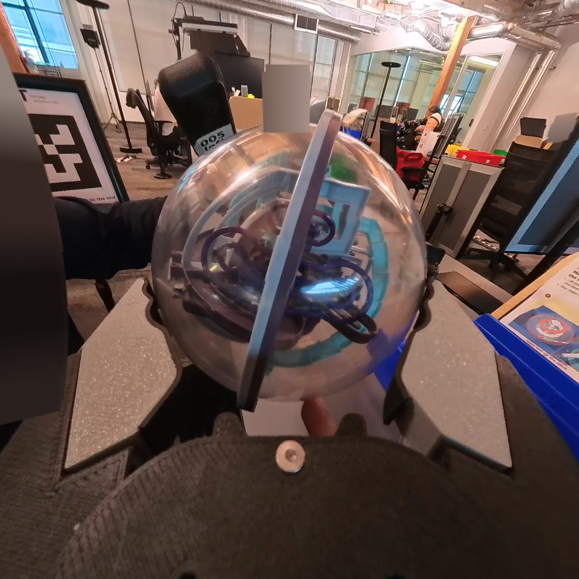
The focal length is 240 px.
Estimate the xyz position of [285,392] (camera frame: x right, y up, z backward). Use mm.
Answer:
(-2, -45, -107)

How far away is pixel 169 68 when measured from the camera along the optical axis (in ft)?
0.546

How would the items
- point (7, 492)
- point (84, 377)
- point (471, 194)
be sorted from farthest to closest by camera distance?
1. point (471, 194)
2. point (84, 377)
3. point (7, 492)

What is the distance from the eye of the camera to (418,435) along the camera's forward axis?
63 mm

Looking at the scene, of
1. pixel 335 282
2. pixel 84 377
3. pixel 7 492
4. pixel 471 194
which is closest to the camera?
pixel 7 492

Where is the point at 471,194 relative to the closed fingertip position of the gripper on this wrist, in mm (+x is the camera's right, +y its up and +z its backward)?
(616, 307, -670)

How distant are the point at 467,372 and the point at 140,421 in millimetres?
91

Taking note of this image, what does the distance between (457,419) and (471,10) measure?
23.247 feet

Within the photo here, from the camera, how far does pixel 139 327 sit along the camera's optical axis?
3.46 inches

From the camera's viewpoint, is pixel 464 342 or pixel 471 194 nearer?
pixel 464 342

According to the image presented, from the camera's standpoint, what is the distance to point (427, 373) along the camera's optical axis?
0.236 ft

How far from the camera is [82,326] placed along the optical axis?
53.44 inches

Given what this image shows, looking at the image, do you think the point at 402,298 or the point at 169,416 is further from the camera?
the point at 402,298

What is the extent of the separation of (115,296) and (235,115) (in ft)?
4.443

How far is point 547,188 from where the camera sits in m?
0.576

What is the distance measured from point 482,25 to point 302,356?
788.4 centimetres

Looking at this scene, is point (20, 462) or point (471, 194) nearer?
point (20, 462)

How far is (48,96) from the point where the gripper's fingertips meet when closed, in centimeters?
75.1

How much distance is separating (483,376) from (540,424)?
1.5cm

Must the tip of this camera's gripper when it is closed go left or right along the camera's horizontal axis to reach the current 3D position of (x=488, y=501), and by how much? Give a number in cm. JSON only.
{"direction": "right", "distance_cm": 3.9}

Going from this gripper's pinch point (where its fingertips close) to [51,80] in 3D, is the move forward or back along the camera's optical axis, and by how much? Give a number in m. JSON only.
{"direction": "forward", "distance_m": 0.365}

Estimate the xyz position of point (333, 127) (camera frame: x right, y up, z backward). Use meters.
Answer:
(0.016, 0.058, -0.087)

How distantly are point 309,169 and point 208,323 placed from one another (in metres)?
0.070

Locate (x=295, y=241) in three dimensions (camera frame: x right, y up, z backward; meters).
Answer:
(0.002, 0.016, -0.079)

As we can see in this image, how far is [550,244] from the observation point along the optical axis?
2.169 feet

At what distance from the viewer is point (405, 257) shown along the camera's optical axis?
0.344 feet

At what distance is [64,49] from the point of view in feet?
16.053
